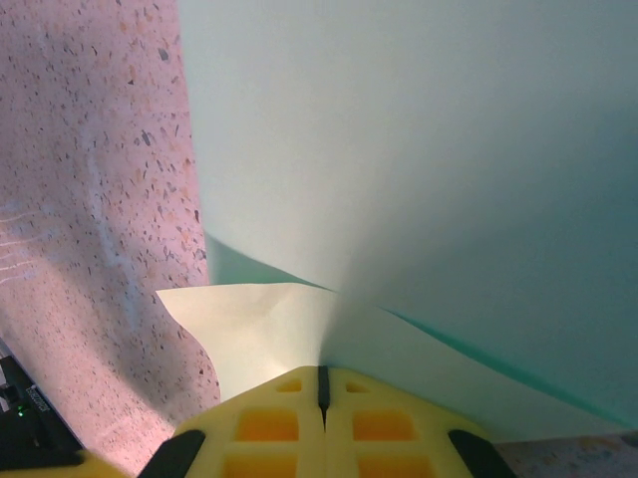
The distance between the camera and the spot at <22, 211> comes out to 22.6 cm.
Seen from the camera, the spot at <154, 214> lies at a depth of 12.6 cm.
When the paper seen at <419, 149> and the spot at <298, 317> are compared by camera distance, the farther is the spot at <298, 317>.
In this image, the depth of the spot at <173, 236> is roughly 12.2 cm.
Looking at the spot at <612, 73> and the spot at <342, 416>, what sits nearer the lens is the spot at <612, 73>.
